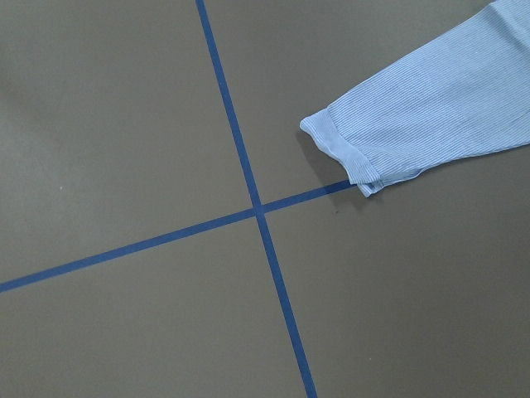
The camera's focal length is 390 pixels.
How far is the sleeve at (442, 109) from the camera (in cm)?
46.9
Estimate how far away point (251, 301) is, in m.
0.419
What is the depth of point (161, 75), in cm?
48.3
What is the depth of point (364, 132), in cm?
44.4
